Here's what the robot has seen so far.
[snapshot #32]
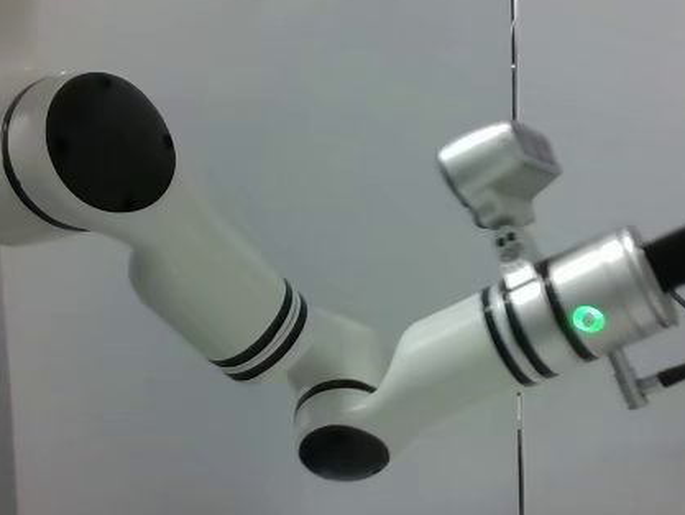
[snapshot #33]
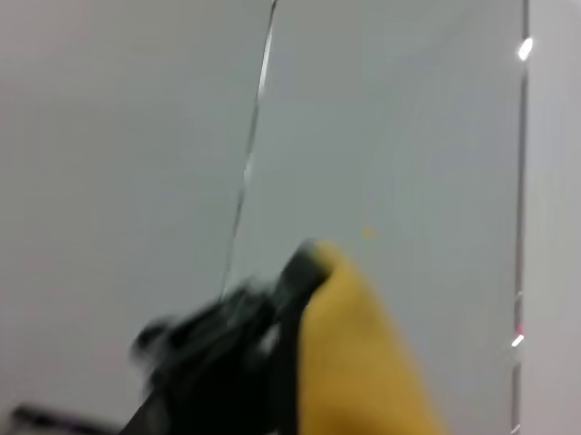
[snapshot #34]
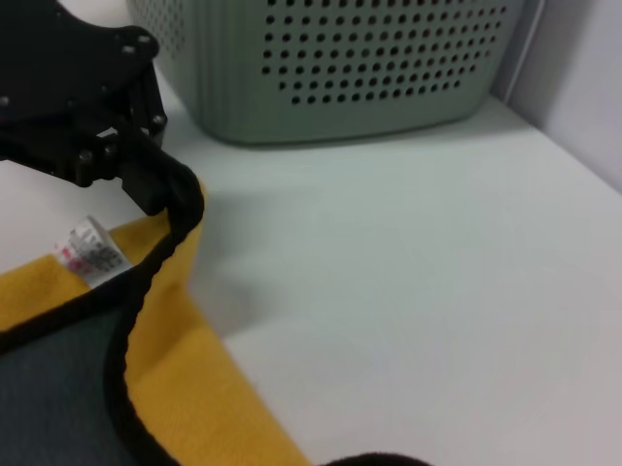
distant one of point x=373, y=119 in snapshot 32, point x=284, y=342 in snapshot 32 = Point x=373, y=119 in snapshot 32.
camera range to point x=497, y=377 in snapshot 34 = 0.323 m.
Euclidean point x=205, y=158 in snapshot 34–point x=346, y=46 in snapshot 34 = 0.134 m.
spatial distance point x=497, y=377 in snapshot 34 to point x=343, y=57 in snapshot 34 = 0.244 m.
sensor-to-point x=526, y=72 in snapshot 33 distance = 0.935 m.
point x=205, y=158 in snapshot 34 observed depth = 0.448 m.
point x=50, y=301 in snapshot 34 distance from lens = 0.313 m.
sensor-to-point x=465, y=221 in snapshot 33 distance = 0.839 m.
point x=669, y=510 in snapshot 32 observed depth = 0.804 m.
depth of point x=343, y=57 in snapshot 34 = 0.428 m.
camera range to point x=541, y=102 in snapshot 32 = 0.785 m.
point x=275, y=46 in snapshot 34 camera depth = 0.396 m.
